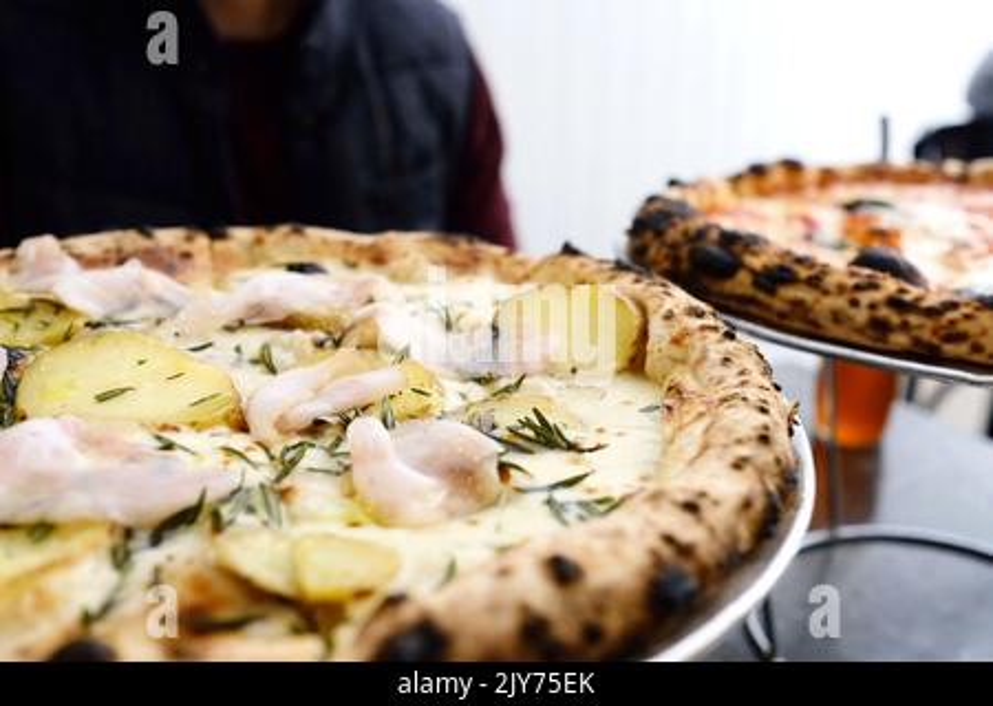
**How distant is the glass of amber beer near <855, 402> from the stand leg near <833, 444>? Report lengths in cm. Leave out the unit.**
14

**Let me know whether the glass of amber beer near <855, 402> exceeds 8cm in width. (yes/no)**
no

